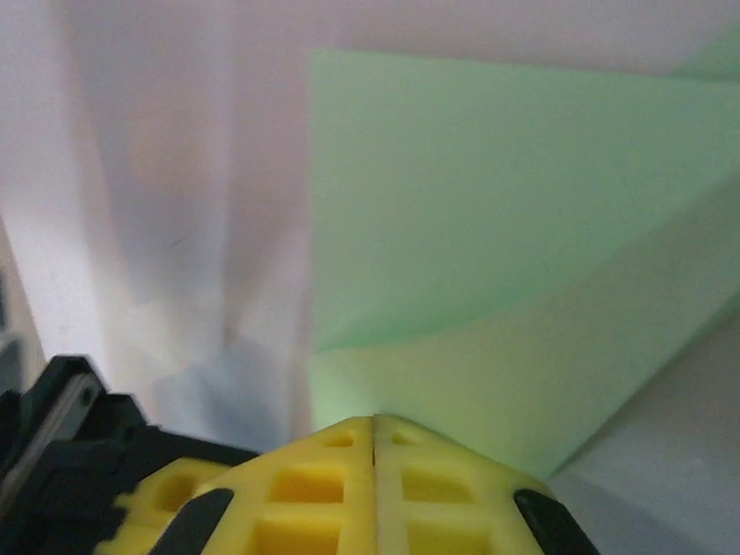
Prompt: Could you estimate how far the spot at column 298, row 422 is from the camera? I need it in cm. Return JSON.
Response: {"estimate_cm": 13.7}

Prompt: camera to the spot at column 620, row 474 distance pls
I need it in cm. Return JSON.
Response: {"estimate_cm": 6.9}

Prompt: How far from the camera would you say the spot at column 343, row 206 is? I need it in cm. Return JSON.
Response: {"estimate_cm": 9.7}

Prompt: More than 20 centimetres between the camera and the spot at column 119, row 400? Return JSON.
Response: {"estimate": false}

